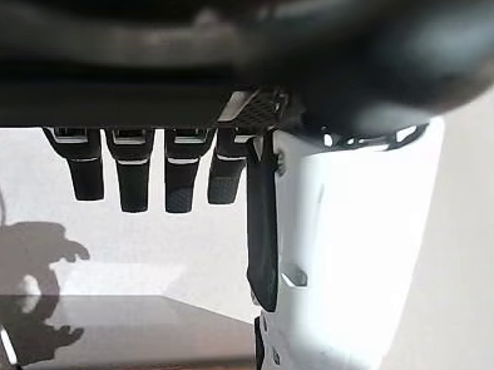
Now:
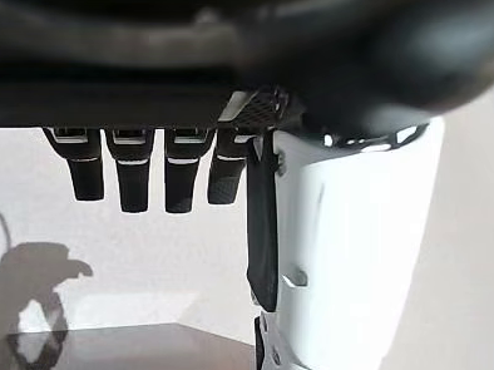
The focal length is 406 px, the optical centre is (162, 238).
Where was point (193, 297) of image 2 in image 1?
[180, 271]
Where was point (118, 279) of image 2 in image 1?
[106, 247]
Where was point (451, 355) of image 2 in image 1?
[432, 345]
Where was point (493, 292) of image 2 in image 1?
[479, 287]
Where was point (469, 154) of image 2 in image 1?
[469, 148]
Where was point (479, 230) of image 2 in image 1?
[472, 224]
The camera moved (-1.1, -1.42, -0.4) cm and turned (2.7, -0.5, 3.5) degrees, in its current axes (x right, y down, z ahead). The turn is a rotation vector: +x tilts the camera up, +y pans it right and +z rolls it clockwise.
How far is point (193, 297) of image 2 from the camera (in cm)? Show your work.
Match in image 1: (180, 271)
Lens distortion: small
Corrected for the turn = (180, 271) rotated by (-2.7, 0.5, -3.5) degrees = (186, 289)
Shift in y = 289 − 297 = -8 px, too small to triangulate
Depth by eye ≈ 70.0 cm
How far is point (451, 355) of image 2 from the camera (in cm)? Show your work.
Match in image 1: (432, 345)
Lens distortion: small
Corrected for the turn = (432, 345) rotated by (-2.7, 0.5, -3.5) degrees = (447, 349)
Shift in y = 349 − 355 = -6 px, too small to triangulate
Depth by eye ≈ 92.1 cm
